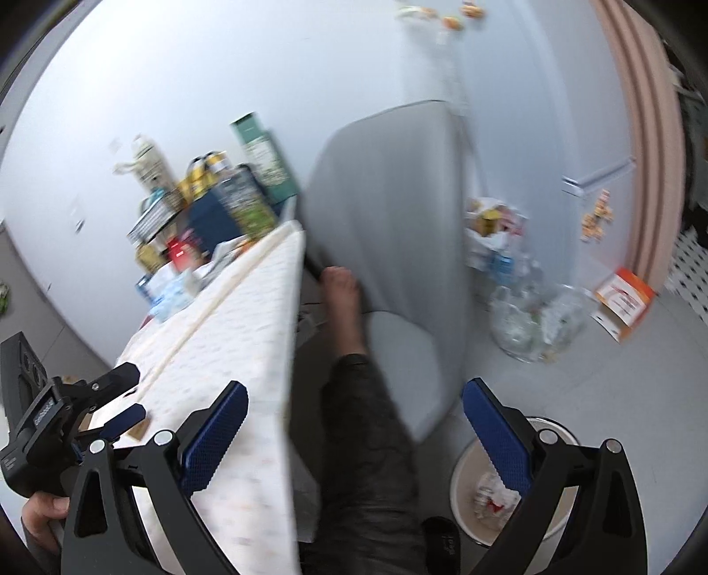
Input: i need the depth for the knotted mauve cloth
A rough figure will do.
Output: not in the image
Input: Work out how far the surface at (x=359, y=412) is from the camera's viewpoint. A rough figure will do.
Output: approx. 0.42 m
Input: Camera-to-surface at (x=470, y=295) range? A rough figure will do.
Output: approx. 0.35 m
Input: Of the two, the round bin and the surface at (x=315, y=222), which is closest to the camera?
Output: the round bin
